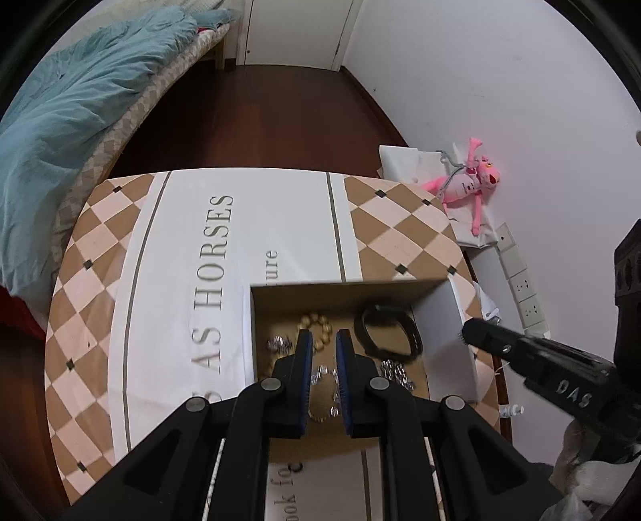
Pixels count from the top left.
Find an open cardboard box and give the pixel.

[344, 295]

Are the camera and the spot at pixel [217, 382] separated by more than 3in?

yes

